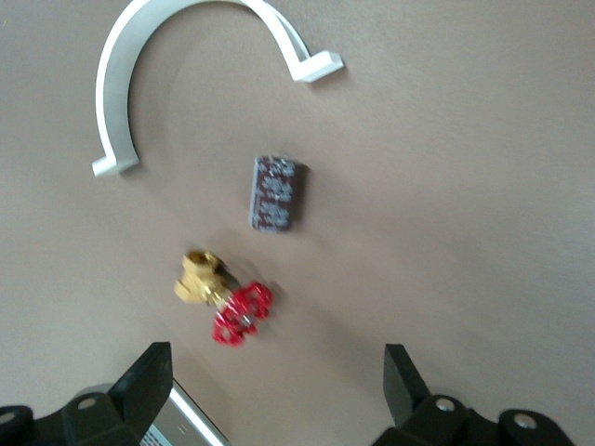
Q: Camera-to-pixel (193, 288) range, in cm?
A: Close to 27.0cm.
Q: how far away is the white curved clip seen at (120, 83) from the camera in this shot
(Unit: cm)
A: It's roughly 26.4cm from the lens.
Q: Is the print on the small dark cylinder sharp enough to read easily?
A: No, it's blurry
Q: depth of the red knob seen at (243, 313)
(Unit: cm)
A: It's roughly 24.3cm from the lens.
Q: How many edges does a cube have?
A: Twelve
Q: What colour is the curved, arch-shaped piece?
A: White
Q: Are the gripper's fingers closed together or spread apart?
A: The gripper's fingers are spread apart.
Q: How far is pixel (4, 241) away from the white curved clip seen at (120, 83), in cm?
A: Just about 22.5cm.
